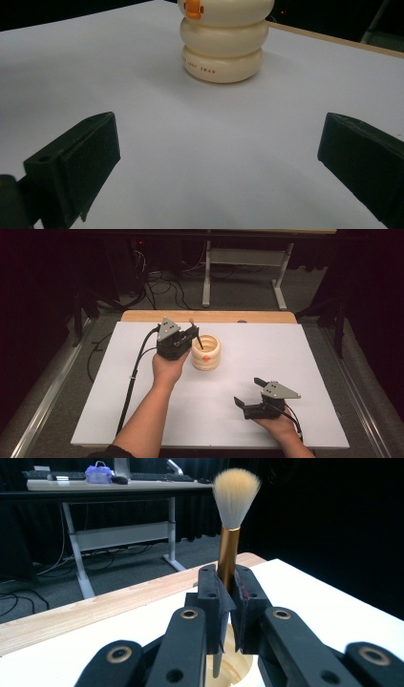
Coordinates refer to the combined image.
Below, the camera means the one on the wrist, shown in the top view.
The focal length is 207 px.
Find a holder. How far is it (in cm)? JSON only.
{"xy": [222, 40], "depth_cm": 20.3}
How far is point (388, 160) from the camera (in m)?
0.062
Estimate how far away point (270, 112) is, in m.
0.203
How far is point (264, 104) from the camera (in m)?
0.213
